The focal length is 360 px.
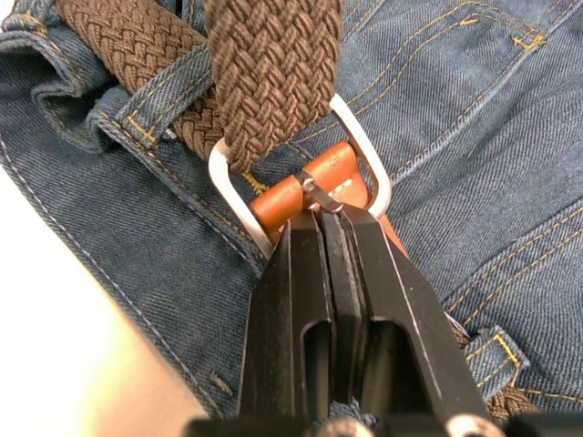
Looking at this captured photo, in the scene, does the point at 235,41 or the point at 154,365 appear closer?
the point at 235,41

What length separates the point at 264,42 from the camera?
74 millimetres

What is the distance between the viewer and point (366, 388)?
6.3 centimetres

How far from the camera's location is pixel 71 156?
12.7 centimetres

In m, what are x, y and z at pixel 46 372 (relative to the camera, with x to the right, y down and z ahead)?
(-0.076, 0.049, 0.109)

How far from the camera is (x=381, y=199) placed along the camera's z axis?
100 millimetres

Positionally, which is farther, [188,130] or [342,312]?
[188,130]

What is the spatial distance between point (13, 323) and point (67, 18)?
9.8 cm

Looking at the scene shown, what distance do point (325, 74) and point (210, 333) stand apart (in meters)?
0.079

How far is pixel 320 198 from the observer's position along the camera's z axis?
9.6 centimetres

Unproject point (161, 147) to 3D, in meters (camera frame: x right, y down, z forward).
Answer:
(-0.041, -0.022, 0.114)

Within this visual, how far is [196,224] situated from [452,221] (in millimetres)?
86

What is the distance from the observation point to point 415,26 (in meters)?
0.159

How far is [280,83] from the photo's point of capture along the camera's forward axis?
82 millimetres

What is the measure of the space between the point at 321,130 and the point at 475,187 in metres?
0.059

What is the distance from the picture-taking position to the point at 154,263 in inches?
4.49

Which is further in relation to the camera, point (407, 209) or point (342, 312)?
point (407, 209)

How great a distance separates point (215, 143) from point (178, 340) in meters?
0.060

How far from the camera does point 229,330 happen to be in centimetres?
10.5

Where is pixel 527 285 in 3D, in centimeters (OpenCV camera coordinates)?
(7.3, 2.2, 10.9)

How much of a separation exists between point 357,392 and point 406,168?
86 millimetres
